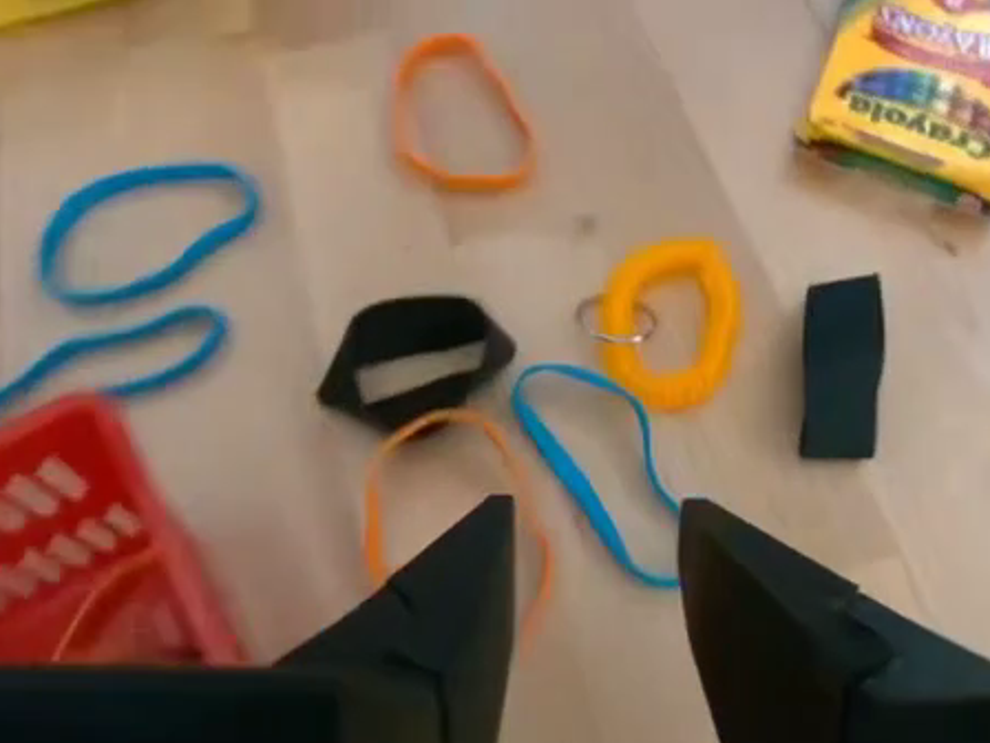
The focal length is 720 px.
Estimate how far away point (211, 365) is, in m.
0.211
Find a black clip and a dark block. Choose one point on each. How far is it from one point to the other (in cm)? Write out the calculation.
Black clip: pixel (414, 354), depth ≈ 21.1 cm
Dark block: pixel (840, 365), depth ≈ 20.1 cm
Gap across the image ≈ 12.1 cm
Depth gap = 21.1 − 20.1 = 1.0 cm
Distance = √(gap across the image² + depth gap²) = √(12.1² + 1.0²) = 12.1 cm
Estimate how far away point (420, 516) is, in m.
0.195
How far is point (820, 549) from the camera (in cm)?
19.5
